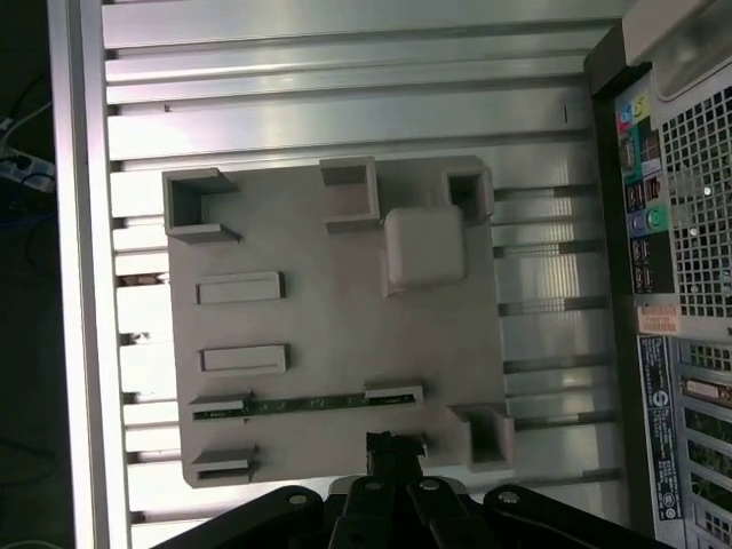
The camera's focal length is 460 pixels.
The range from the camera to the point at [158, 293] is 30.7 centimetres.
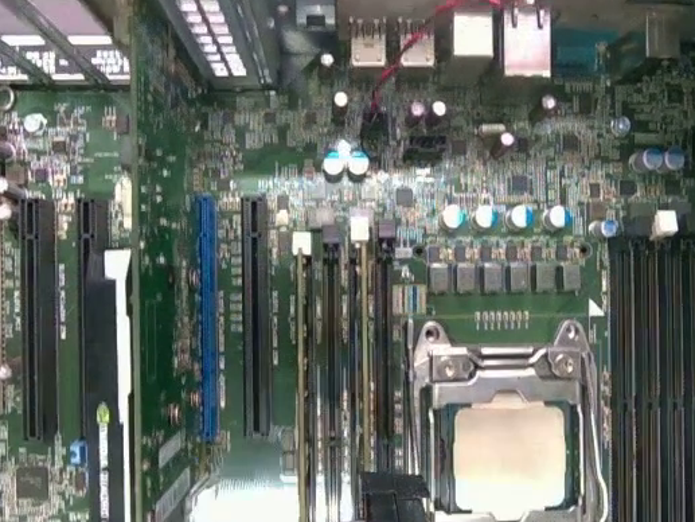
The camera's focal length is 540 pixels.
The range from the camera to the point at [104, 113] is 20.9 centimetres.
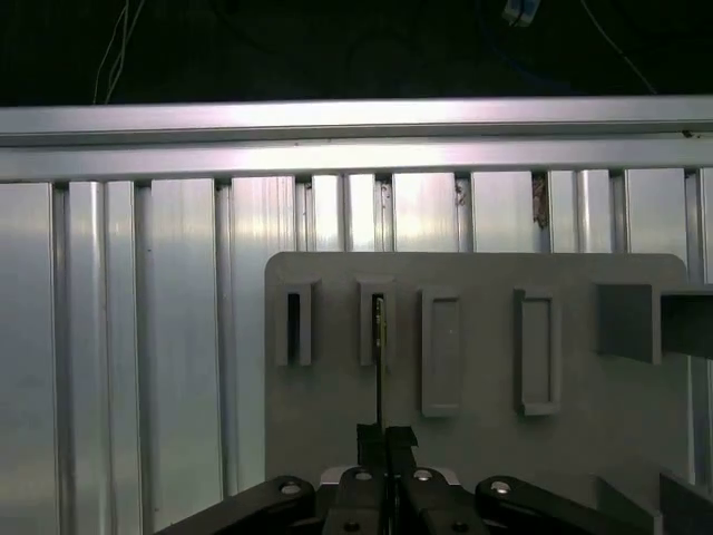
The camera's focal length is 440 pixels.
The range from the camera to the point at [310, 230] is 22.2 centimetres.
